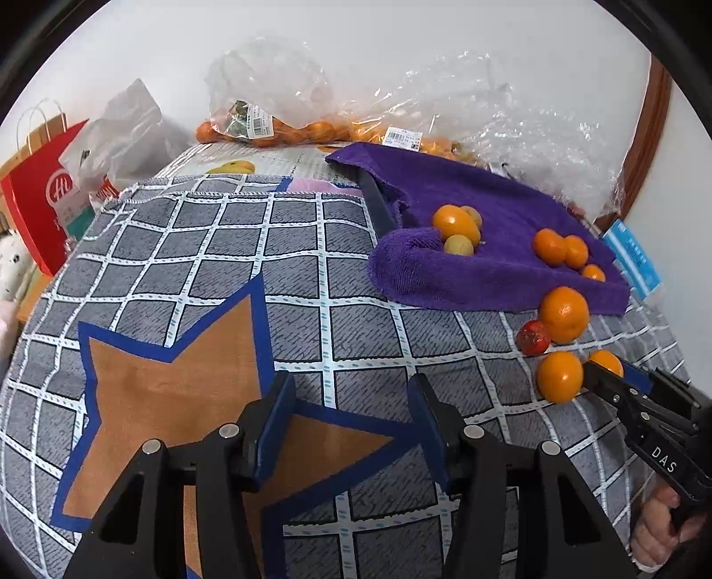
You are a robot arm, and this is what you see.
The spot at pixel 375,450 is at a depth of 0.10m.
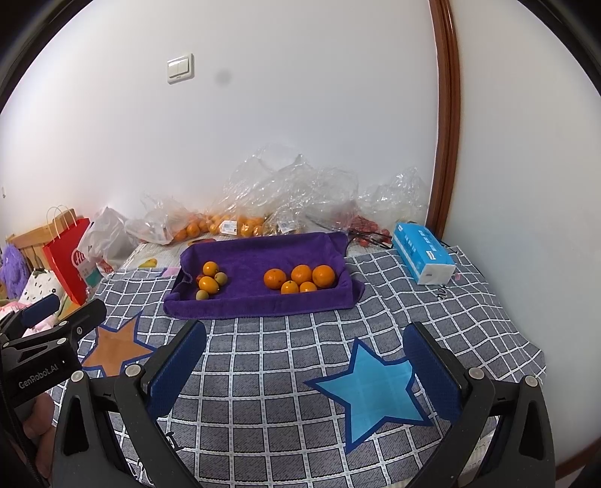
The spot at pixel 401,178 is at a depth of 0.57m.
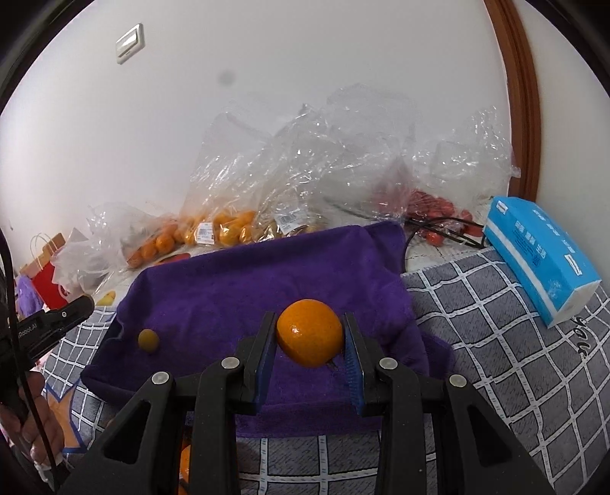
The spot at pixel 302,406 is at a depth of 0.12m.
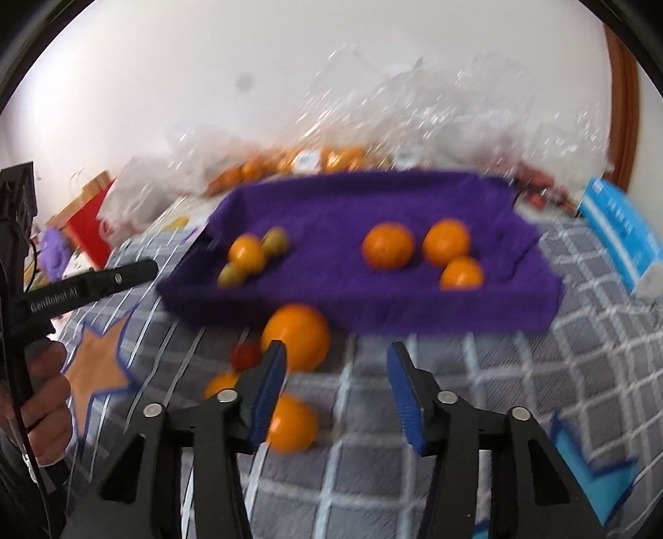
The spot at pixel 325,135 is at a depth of 0.39m.
